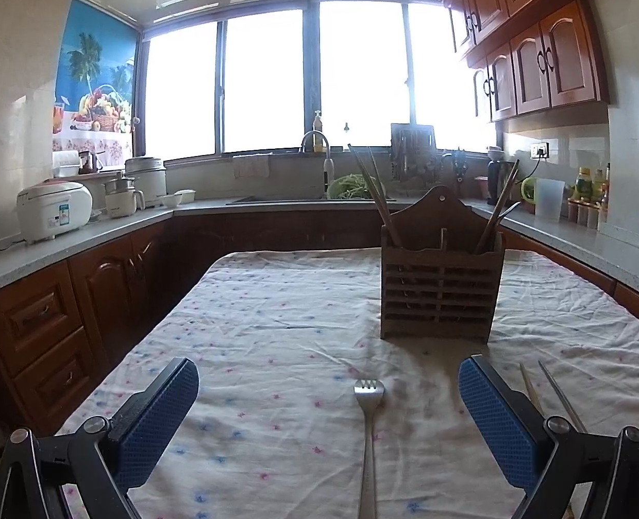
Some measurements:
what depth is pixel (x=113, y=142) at About 1.75 m
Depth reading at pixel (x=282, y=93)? About 1.97 m
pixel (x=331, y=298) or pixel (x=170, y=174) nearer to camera Pixel (x=331, y=298)
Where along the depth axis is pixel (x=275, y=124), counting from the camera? About 2.03 m
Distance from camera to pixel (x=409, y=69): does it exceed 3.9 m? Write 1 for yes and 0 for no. 0
